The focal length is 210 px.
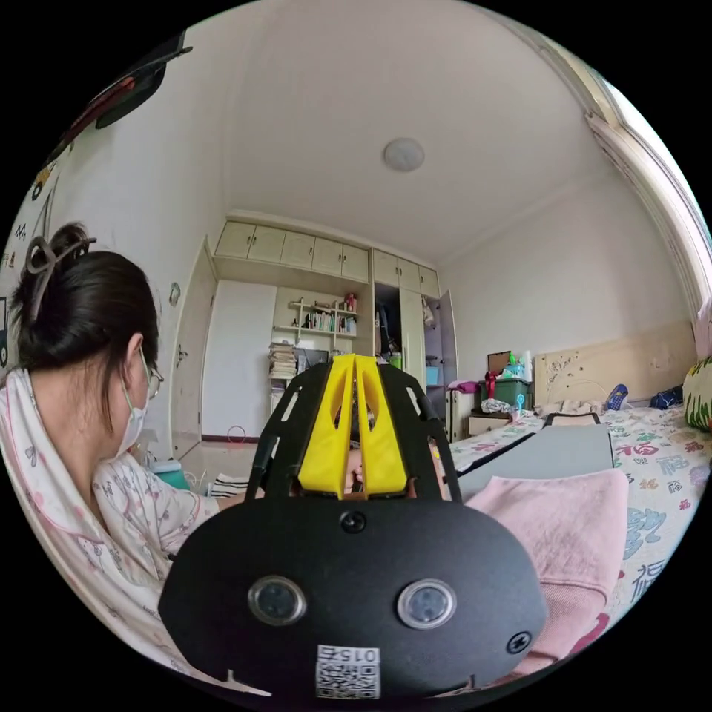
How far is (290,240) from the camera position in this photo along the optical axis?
3.378 metres

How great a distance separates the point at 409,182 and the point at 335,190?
119.6 centimetres

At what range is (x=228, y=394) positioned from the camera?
134.21 inches

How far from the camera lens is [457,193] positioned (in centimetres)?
251.0

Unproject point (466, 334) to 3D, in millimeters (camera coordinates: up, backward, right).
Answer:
(519, -3786, 2251)

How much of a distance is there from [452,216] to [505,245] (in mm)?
1147

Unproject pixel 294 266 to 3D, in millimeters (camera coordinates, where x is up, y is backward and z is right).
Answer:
(1637, -3362, -1022)

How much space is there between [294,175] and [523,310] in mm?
4231

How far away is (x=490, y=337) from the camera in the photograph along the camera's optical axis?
328.8 centimetres

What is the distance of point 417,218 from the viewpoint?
321.0 centimetres

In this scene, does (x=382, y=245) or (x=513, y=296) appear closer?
(x=513, y=296)

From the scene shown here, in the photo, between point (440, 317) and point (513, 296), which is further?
point (440, 317)

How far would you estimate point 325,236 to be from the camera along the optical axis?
141.84 inches

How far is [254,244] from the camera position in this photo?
3109 millimetres

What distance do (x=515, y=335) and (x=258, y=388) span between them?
4611mm

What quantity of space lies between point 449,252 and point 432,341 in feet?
6.713

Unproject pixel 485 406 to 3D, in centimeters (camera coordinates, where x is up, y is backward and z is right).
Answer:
(-66.8, -260.6, 190.1)

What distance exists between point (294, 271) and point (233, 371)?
7.011 ft

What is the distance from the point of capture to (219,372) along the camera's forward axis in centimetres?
338.0

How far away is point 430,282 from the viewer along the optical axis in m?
4.390
